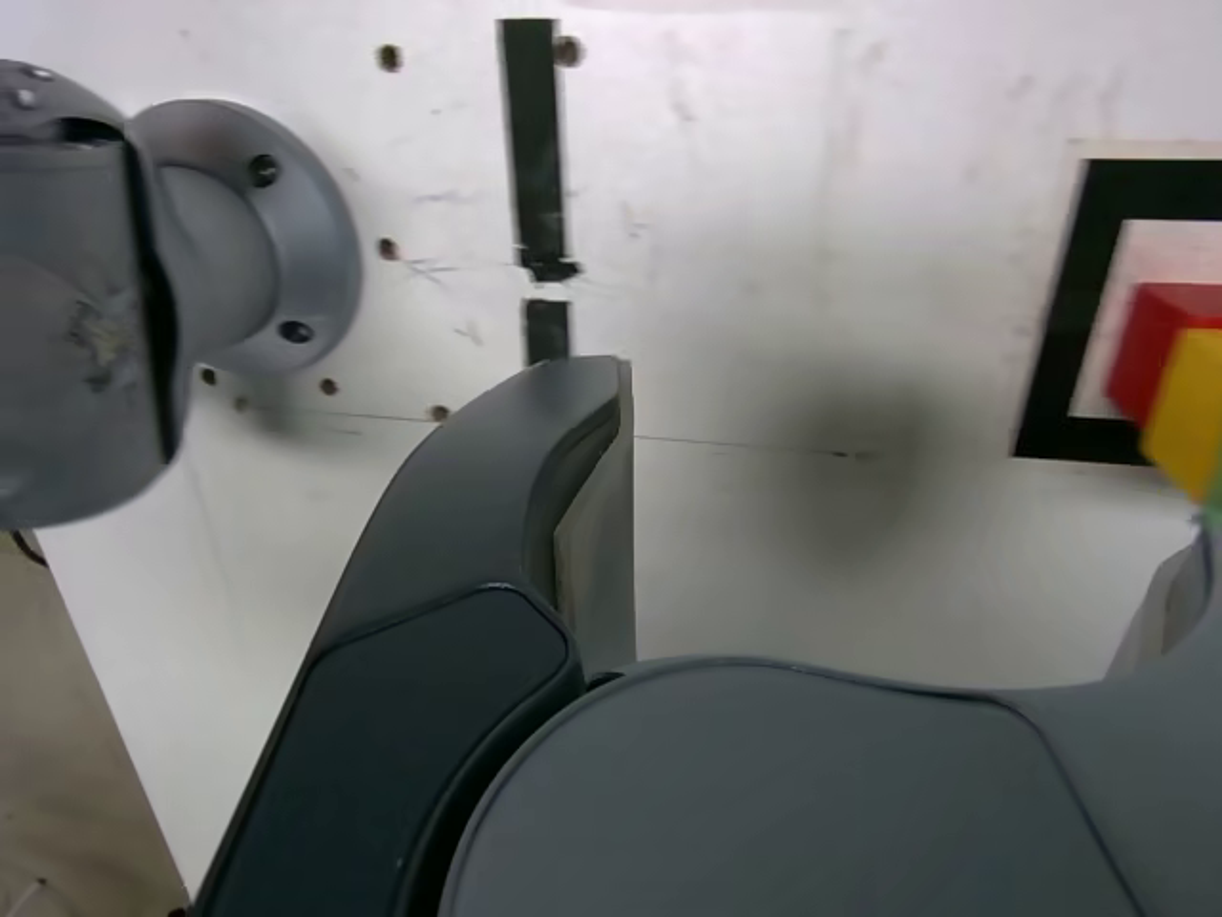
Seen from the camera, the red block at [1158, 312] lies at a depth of 23.3 cm.
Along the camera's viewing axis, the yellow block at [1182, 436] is 21.3 cm out.
